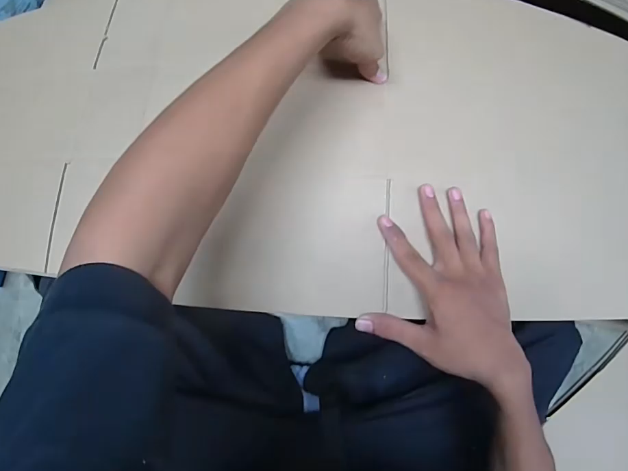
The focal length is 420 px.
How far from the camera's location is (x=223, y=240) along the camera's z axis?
394mm

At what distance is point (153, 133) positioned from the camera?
23.3cm

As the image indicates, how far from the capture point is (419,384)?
45.5 centimetres

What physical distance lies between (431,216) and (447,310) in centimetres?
9.1

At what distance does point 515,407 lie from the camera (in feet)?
1.01

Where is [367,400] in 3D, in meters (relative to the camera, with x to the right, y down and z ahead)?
(0.062, 0.190, 0.458)

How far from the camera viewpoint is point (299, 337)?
62.8 centimetres

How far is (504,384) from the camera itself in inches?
12.17

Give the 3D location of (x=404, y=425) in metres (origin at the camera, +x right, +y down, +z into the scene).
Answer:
(0.103, 0.216, 0.437)

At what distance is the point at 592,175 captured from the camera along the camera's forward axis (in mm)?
410

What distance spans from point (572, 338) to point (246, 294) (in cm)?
42.7

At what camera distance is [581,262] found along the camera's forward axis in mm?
431

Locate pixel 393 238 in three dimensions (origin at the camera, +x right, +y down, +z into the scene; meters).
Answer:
(0.071, 0.003, 0.375)

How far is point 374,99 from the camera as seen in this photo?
41.7 cm
